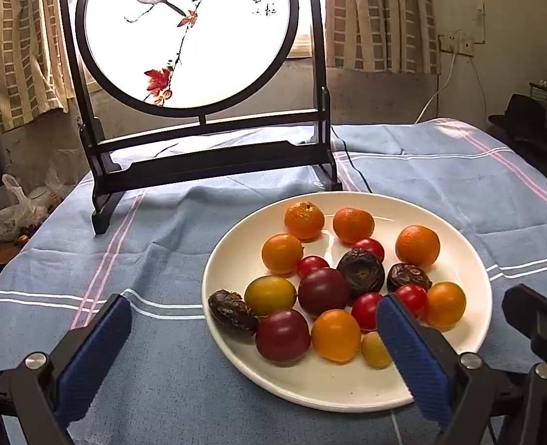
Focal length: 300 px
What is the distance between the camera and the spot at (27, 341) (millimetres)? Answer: Roughly 210 millimetres from the viewpoint.
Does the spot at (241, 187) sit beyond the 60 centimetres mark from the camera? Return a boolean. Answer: false
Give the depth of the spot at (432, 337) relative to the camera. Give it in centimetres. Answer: Its depth is about 8.1 centimetres.
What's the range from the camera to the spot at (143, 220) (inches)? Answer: 15.2 inches.
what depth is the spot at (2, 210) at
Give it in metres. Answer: It's about 0.781 metres away.
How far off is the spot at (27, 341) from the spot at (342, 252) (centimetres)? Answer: Close to 34.2 centimetres.
